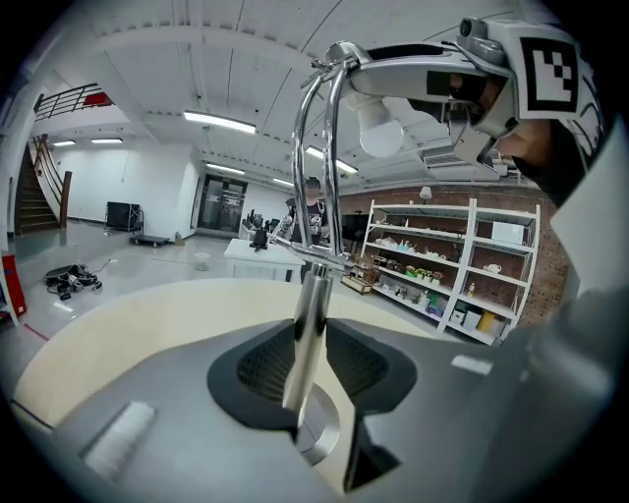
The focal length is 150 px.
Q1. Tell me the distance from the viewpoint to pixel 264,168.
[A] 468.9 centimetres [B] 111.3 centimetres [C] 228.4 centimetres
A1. A

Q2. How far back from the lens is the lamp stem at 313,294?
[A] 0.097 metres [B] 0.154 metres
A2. A

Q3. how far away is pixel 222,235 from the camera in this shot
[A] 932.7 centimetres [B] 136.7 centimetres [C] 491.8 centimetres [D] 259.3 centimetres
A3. C

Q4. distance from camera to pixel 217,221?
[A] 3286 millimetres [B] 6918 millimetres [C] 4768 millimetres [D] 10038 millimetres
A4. C

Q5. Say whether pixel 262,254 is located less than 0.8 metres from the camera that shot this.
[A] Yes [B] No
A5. B

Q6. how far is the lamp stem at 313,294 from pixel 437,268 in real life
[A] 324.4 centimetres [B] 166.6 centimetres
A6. A

